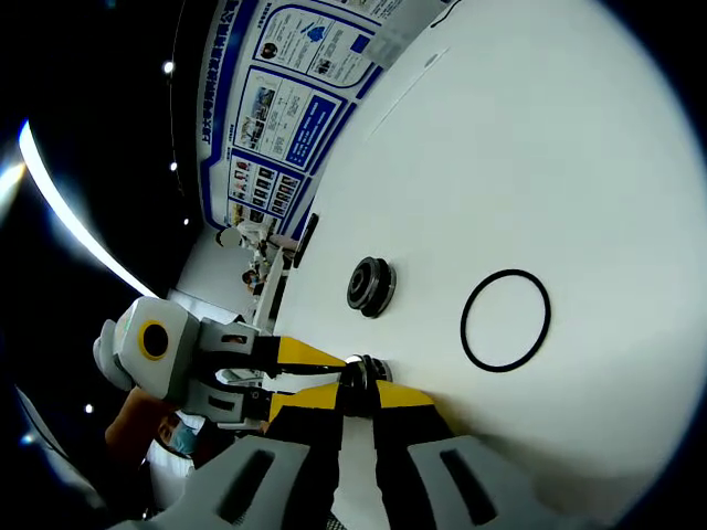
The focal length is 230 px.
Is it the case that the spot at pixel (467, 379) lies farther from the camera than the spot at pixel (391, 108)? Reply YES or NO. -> NO.
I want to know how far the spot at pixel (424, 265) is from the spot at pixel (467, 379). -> 0.077 m.
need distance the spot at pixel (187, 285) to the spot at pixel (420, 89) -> 4.664 m.
